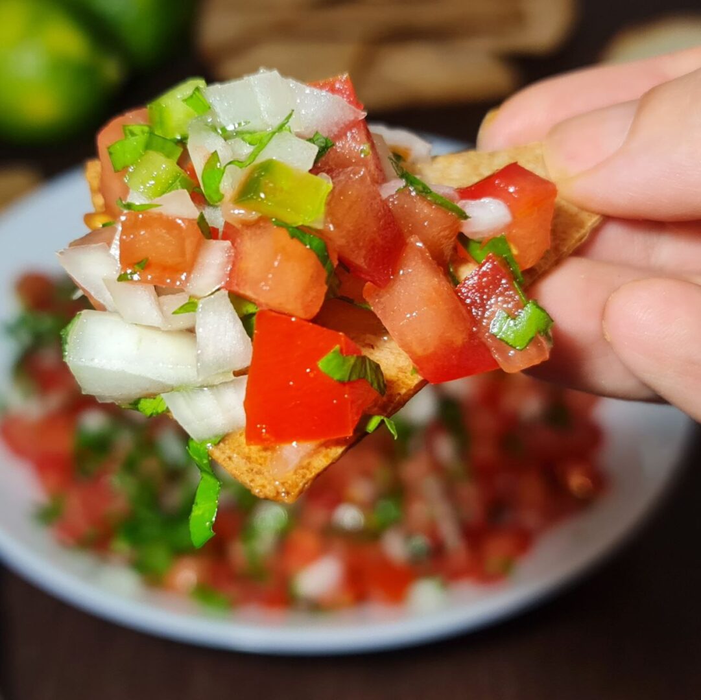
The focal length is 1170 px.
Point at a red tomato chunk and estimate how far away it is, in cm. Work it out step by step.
Position in the image: (429, 319)
Opposite edges: (399, 260), (465, 376)
Apparent size = sqrt((465 - 399)**2 + (376 - 260)**2) = 133 px
Real size ~ 1.9 cm
Distance from the camera = focal length * real size / apparent size = 1170 * 1.9 / 133 = 16.7 cm
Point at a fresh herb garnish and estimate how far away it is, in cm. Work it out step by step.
Position in the image: (204, 492)
Opposite edges: (201, 546), (204, 441)
Apparent size = sqrt((204 - 201)**2 + (546 - 441)**2) = 105 px
Real size ~ 1.5 cm
Distance from the camera = focal length * real size / apparent size = 1170 * 1.5 / 105 = 16.7 cm
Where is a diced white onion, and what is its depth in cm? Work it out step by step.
Position in the image: (278, 103)
Opposite edges: (205, 93), (364, 115)
Apparent size = sqrt((364 - 205)**2 + (115 - 93)**2) = 161 px
Real size ~ 2.3 cm
Distance from the camera = focal length * real size / apparent size = 1170 * 2.3 / 161 = 16.7 cm
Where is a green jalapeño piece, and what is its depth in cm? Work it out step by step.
Position in the image: (284, 193)
Opposite edges: (242, 183), (325, 202)
Apparent size = sqrt((325 - 242)**2 + (202 - 183)**2) = 85 px
Real size ~ 1.2 cm
Distance from the camera = focal length * real size / apparent size = 1170 * 1.2 / 85 = 16.5 cm
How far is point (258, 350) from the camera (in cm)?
16.1
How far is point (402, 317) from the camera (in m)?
0.168
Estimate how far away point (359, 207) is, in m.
0.163
